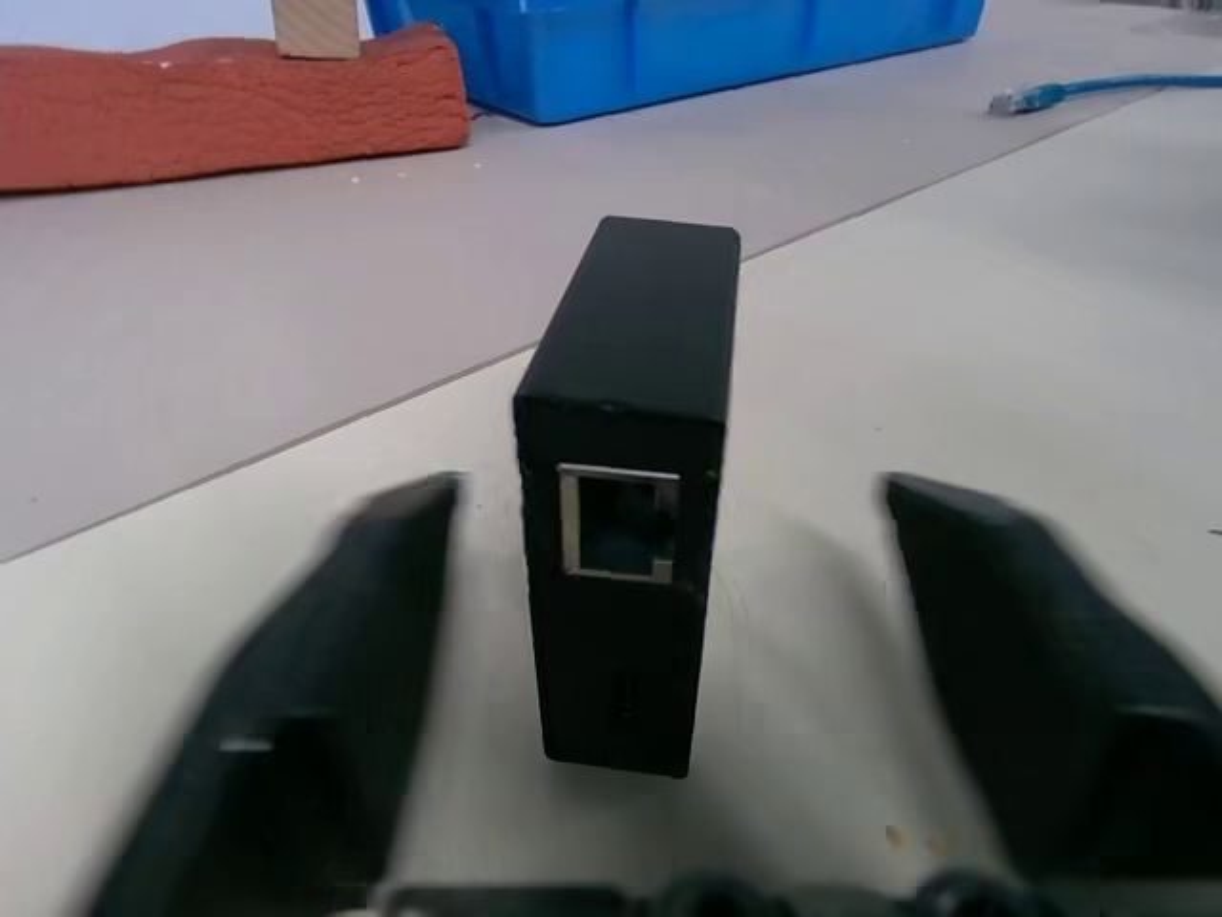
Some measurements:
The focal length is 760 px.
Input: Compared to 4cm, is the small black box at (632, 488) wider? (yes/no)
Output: No.
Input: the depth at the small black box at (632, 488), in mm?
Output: Approx. 74mm.
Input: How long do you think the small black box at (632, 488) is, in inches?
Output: Approx. 2.9in.
